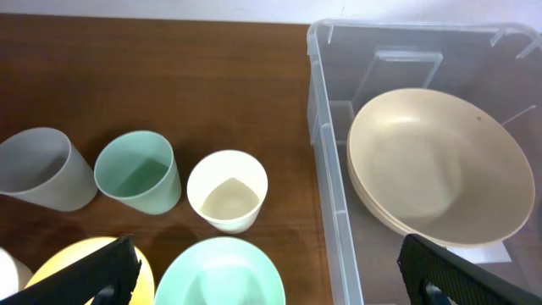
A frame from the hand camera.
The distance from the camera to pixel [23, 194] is 25.6 centimetres.
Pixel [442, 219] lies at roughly 32.7 centimetres from the camera.
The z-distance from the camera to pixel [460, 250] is 32.2 centimetres.
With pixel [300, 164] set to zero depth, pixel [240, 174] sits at -6.2 centimetres.
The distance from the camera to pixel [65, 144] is 29.9 centimetres.
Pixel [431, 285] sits 8.0 centimetres from the camera.
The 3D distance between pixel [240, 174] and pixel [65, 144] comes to 19.5 centimetres.
